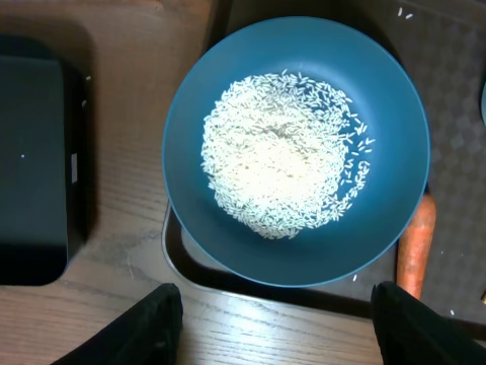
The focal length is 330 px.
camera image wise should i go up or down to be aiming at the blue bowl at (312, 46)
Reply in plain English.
Per the wrist feed, pointing the jaws at the blue bowl needs a move up.
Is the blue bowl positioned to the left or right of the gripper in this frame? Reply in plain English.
Measured against the claw, the blue bowl lies right.
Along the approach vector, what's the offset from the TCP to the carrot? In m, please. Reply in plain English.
The fingertips would draw even with the carrot after a forward move of 0.169 m.
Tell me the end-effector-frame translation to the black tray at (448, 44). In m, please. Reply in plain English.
In the gripper frame, the offset from the fingertips to the black tray at (448, 44) is 0.150 m to the right, 0.055 m up and 0.241 m forward.
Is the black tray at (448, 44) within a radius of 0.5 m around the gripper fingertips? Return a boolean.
True
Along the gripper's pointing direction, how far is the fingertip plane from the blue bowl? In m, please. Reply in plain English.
Projected onto the approach axis, the distance from the fingertips to the blue bowl comes to 0.213 m.
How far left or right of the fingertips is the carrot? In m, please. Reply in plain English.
The side-to-side move that centers the gripper on the carrot is 0.122 m to the right.
